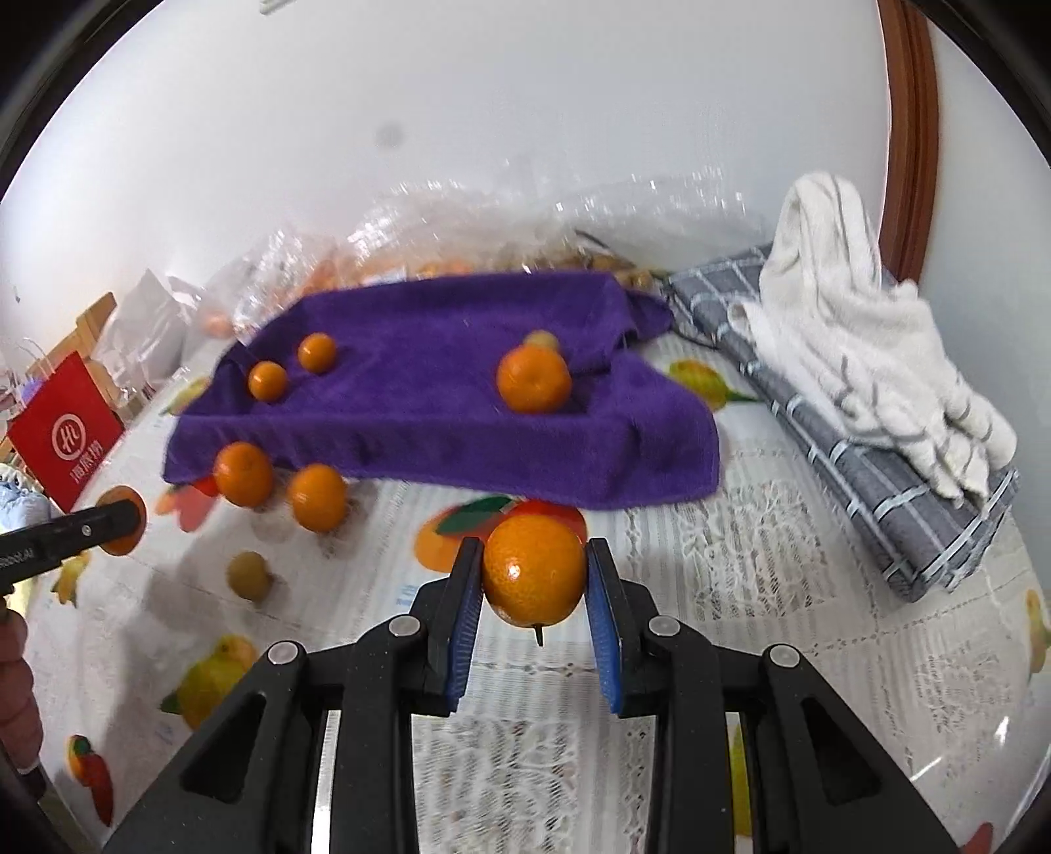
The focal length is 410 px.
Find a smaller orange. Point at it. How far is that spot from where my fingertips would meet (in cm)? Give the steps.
Where the fingertips would meet: pixel (536, 559), depth ≈ 12.9 cm
Smaller orange: pixel (534, 569), depth ≈ 10.3 cm
Ahead = object depth − fingertip depth = 10.3 − 12.9 = -2.6 cm
Right of the fingertips ≈ -0.1 cm
Down from the fingertips ≈ -0.5 cm
Total distance = √(ahead² + right² + down²) = √((-2.6)² + (-0.1)² + (-0.5)²) = 2.6 cm
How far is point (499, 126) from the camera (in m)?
0.350
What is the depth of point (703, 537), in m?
0.179
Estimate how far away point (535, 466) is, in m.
0.197
